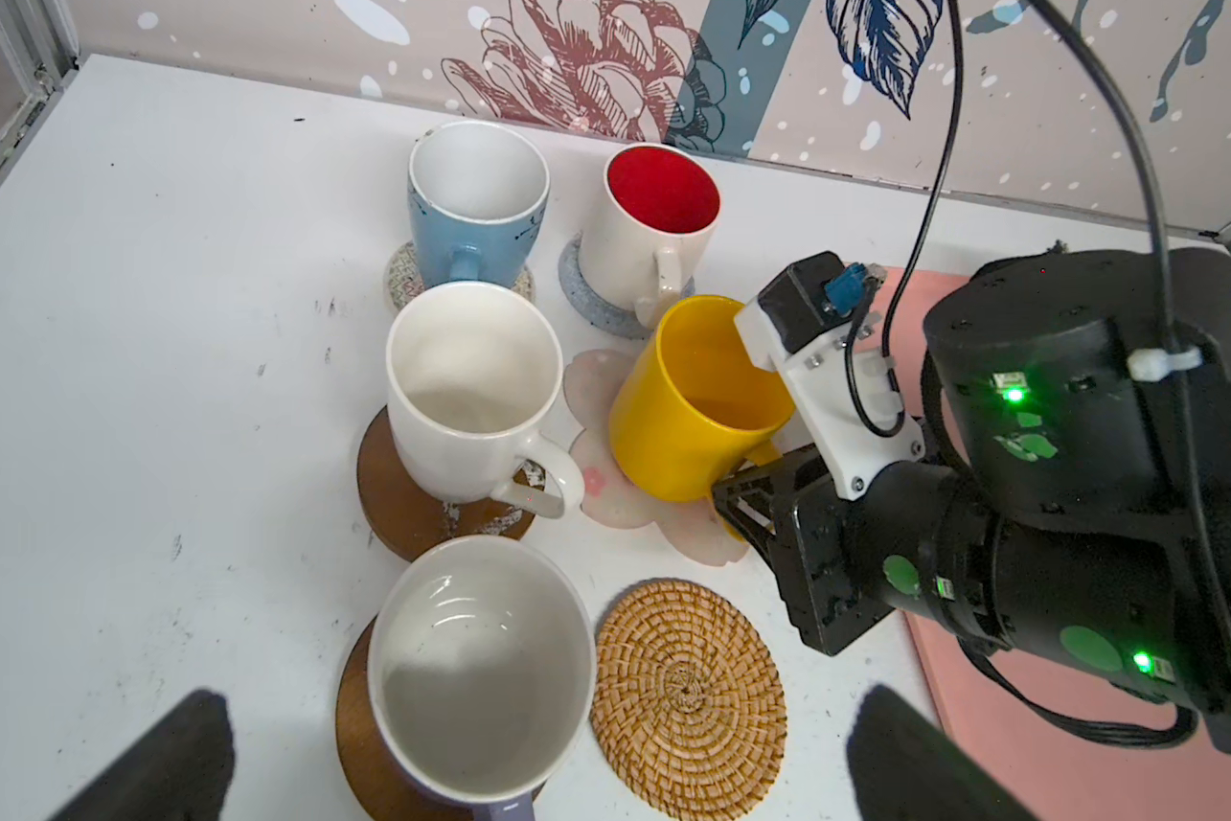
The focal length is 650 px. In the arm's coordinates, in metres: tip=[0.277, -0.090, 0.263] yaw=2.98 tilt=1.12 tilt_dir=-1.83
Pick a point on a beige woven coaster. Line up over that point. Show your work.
Beige woven coaster: pixel (689, 714)
Going straight down, the gripper lands at: (444, 805)
Error right in the image ~ 0.130 m
Error up in the image ~ 0.041 m
Image right, in the arm's axes = (cos(yaw), sin(yaw)) = (cos(2.98), sin(2.98)) = (-0.987, 0.161)
Image up, in the arm's axes = (-sin(yaw), cos(yaw)) = (-0.161, -0.987)
Move = error right * image right + error up * image up = 0.130 * (-0.987, 0.161) + 0.041 * (-0.161, -0.987) = (-0.135, -0.020) m
New position = tip + move = (0.277, -0.090) + (-0.135, -0.020) = (0.142, -0.110) m
Length of the move = sqrt((-0.135)**2 + (-0.020)**2) = 0.136 m
Lined up before the move (within 0.02 m)? 0.136 >= 0.02, so no
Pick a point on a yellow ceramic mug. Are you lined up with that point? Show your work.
Yellow ceramic mug: pixel (664, 426)
Going straight down, the gripper lands at: (444, 805)
Error right in the image ~ 0.105 m
Error up in the image ~ 0.156 m
Image right, in the arm's axes = (cos(yaw), sin(yaw)) = (cos(2.98), sin(2.98)) = (-0.987, 0.161)
Image up, in the arm's axes = (-sin(yaw), cos(yaw)) = (-0.161, -0.987)
Move = error right * image right + error up * image up = 0.105 * (-0.987, 0.161) + 0.156 * (-0.161, -0.987) = (-0.129, -0.137) m
New position = tip + move = (0.277, -0.090) + (-0.129, -0.137) = (0.148, -0.227) m
Length of the move = sqrt((-0.129)**2 + (-0.137)**2) = 0.188 m
Lined up (within 0.02 m)? 0.188 >= 0.02, so no
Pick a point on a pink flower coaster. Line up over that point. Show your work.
Pink flower coaster: pixel (619, 507)
Going straight down, the gripper lands at: (444, 805)
Error right in the image ~ 0.103 m
Error up in the image ~ 0.146 m
Image right, in the arm's axes = (cos(yaw), sin(yaw)) = (cos(2.98), sin(2.98)) = (-0.987, 0.161)
Image up, in the arm's axes = (-sin(yaw), cos(yaw)) = (-0.161, -0.987)
Move = error right * image right + error up * image up = 0.103 * (-0.987, 0.161) + 0.146 * (-0.161, -0.987) = (-0.125, -0.128) m
New position = tip + move = (0.277, -0.090) + (-0.125, -0.128) = (0.152, -0.218) m
Length of the move = sqrt((-0.125)**2 + (-0.128)**2) = 0.179 m
Lined up before the move (within 0.02 m)? 0.179 >= 0.02, so no
